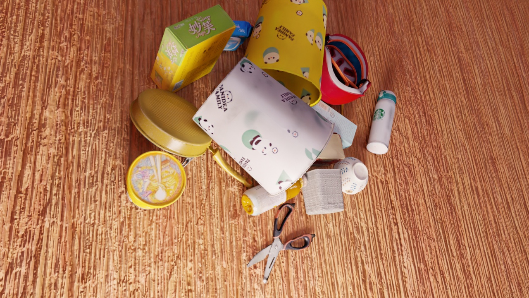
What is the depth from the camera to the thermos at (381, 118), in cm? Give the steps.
Opposite edges: (387, 90), (376, 154)
True size parallel to the image plane: about 21.4 cm
Size in the image = sqrt((387 - 376)^2 + (154 - 90)^2) = 65 px
Focal length: about 380 px
Distance = focal length * true size / size in the image = 380 * 21.4 / 65 = 125.1 cm
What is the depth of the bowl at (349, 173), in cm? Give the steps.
Opposite edges: (346, 157), (359, 191)
True size parallel to the image plane: about 10.9 cm
Size in the image = sqrt((359 - 346)^2 + (191 - 157)^2) = 36 px
Distance = focal length * true size / size in the image = 380 * 10.9 / 36 = 115.1 cm
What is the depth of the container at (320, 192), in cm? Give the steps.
Opposite edges: (322, 168), (322, 214)
True size parallel to the image plane: about 12.4 cm
Size in the image = 214 - 168 = 46 px
Distance = focal length * true size / size in the image = 380 * 12.4 / 46 = 102.4 cm
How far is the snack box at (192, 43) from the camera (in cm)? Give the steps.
Opposite edges: (150, 74), (235, 26)
True size parallel to the image plane: about 23.3 cm
Size in the image = sqrt((235 - 150)^2 + (74 - 26)^2) = 98 px
Distance = focal length * true size / size in the image = 380 * 23.3 / 98 = 90.3 cm
